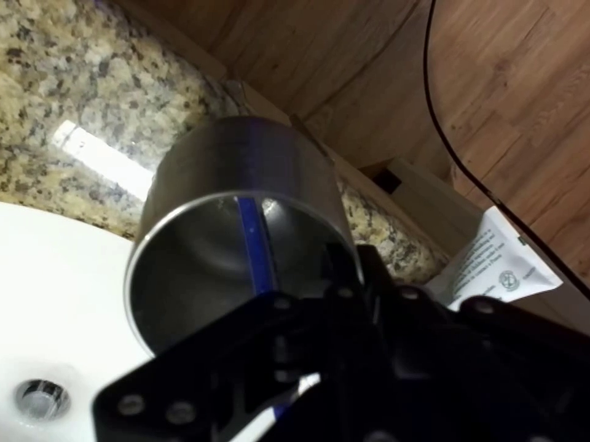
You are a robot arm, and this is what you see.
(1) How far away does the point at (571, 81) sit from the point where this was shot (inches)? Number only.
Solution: 45.3
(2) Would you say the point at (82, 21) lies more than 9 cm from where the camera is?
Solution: yep
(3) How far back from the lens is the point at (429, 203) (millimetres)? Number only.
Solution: 906
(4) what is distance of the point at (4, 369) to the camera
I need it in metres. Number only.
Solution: 0.448
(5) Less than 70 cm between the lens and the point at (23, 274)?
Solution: yep
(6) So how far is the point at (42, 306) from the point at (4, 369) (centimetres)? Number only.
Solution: 11.1
